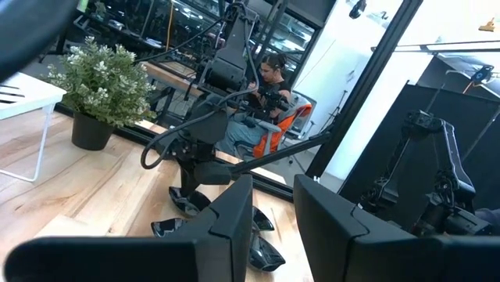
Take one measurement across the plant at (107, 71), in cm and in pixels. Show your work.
Actual span ≈ 14.8 cm
Edges: (90, 116), (118, 45)
Span in the image = √((118 − 90)² + (116 − 45)²) = 76 px
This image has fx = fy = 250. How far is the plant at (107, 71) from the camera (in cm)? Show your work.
Depth = focal length × actual span ÷ span in the image = 250 × 14.8 ÷ 76 = 48.7 cm
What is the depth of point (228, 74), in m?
0.440
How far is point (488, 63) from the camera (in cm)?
284.5
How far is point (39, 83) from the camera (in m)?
0.336
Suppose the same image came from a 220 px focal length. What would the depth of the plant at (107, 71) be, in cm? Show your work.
Depth = focal length × actual span ÷ span in the image = 220 × 14.8 ÷ 76 = 42.8 cm
